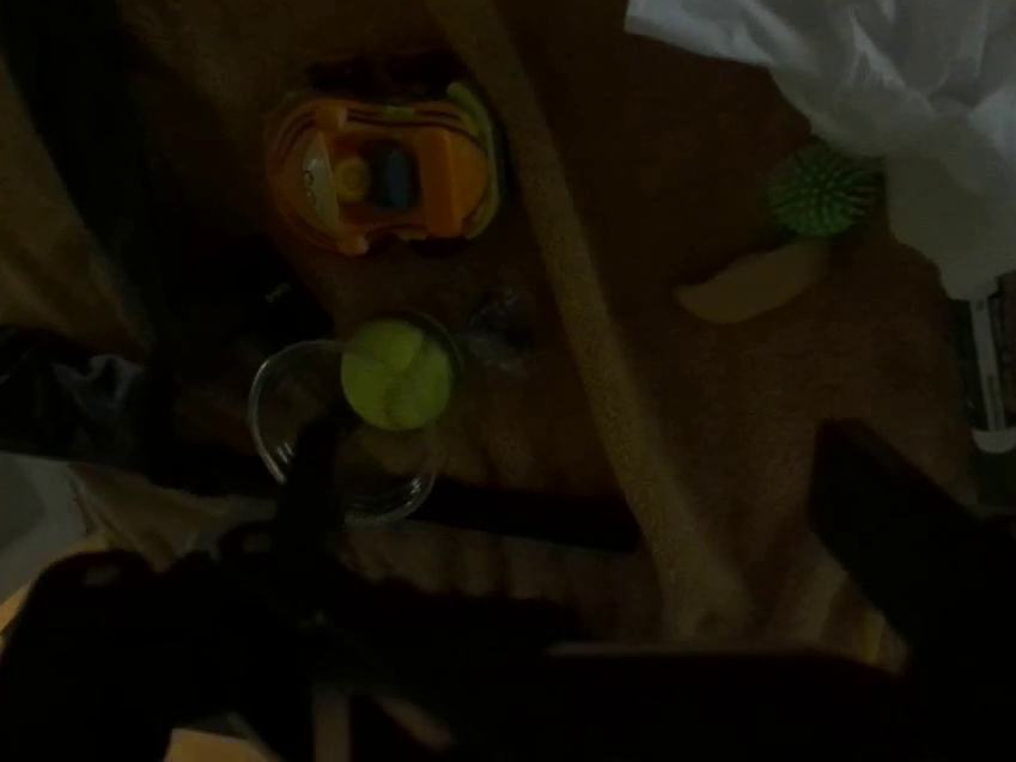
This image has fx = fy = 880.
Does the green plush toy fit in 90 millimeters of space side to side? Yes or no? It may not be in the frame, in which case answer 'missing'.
missing

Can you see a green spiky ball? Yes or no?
Yes

